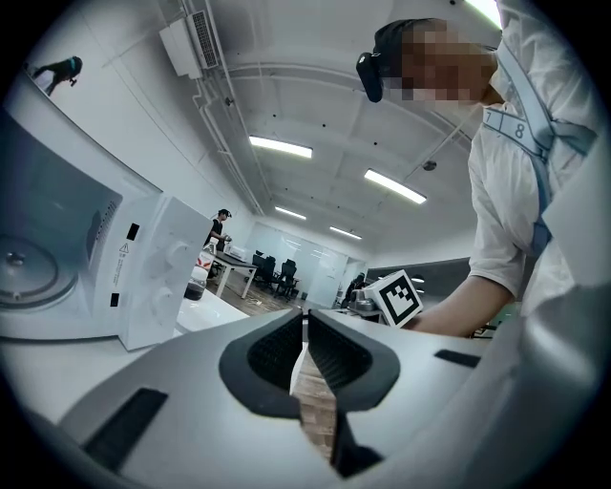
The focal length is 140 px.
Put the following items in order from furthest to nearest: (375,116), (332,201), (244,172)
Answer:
(332,201), (244,172), (375,116)

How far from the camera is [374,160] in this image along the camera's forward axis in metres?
2.63

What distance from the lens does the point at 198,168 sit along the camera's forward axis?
2.49 m

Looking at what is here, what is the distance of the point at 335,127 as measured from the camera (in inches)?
87.90

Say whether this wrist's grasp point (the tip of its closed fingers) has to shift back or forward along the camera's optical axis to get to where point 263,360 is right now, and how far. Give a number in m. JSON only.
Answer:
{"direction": "back", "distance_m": 0.055}

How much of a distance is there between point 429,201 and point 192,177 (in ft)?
18.07

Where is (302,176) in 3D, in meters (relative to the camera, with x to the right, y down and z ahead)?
(-0.104, -1.942, 3.998)

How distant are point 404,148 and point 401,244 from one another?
9.669 feet

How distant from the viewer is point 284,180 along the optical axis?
4453mm

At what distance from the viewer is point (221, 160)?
120.28 inches

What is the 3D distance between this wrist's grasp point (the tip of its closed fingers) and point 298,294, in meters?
5.42

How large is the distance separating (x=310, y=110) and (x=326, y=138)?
2.173ft

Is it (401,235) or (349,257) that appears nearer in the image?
(401,235)

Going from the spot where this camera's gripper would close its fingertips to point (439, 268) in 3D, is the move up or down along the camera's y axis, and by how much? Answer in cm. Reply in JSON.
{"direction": "down", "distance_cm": 59.8}

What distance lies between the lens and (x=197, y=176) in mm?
2551

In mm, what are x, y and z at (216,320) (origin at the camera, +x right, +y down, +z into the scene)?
(-257, 225, 346)

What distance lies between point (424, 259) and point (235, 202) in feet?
18.79

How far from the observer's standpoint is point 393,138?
6.518 ft

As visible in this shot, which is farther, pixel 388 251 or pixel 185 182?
pixel 388 251

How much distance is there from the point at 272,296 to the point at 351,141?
13.589 feet

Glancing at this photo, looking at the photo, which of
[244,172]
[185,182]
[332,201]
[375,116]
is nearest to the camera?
[375,116]

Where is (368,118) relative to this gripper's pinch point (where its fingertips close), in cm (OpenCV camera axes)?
(102.3, -210.2, 173.2)

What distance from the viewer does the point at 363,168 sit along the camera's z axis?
295.5 centimetres

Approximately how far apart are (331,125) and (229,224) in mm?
4102

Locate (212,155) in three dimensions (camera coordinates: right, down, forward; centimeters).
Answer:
(-216.0, -202.5, 269.9)

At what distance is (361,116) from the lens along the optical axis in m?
1.84
